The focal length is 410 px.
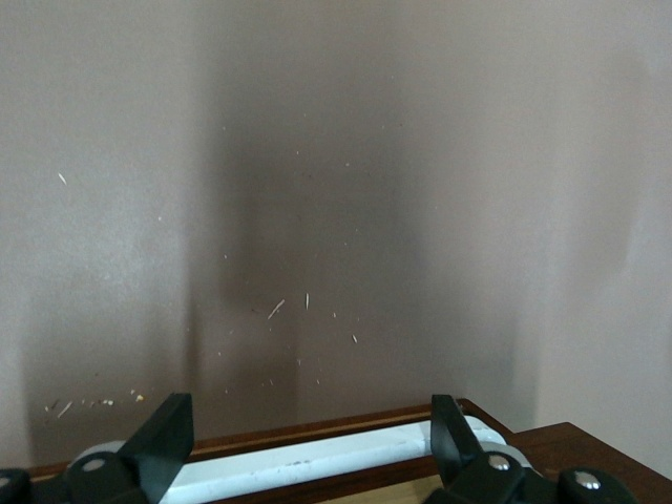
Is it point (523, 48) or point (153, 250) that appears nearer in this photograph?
point (153, 250)

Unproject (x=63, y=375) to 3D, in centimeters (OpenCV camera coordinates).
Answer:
(-17.0, 7.3, 24.9)

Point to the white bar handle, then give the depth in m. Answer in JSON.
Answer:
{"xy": [316, 459], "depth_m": 0.199}

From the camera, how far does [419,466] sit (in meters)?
0.23

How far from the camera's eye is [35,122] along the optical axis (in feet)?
0.76

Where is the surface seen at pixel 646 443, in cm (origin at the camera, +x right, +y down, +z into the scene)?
(32.4, 19.7, 42.6)

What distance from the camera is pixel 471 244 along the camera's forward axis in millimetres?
332

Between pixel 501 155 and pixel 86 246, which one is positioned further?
pixel 501 155

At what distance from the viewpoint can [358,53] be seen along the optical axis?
0.28 meters

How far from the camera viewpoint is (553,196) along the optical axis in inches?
13.85

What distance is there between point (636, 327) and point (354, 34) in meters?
0.38

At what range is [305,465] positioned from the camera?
0.20 m

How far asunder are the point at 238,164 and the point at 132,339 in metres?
0.13

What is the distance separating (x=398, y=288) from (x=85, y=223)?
0.710 feet

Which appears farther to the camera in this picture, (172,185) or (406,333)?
(406,333)

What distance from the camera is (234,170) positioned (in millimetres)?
268

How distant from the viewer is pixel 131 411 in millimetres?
263

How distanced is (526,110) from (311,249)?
0.701ft
